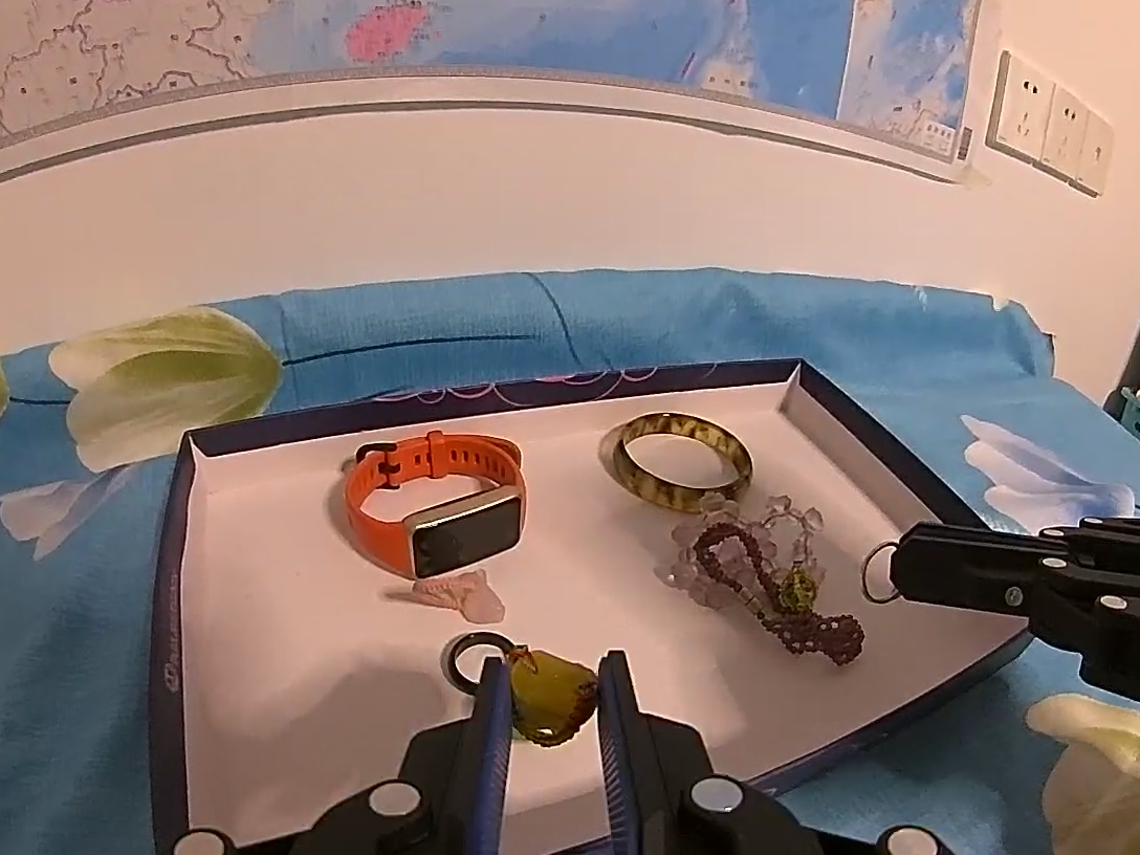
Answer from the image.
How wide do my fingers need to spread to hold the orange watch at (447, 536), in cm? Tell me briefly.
The breadth of the orange watch at (447, 536) is about 6.1 centimetres.
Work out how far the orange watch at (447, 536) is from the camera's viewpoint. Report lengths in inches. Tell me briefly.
The camera sees the orange watch at (447, 536) at a depth of 8.2 inches.
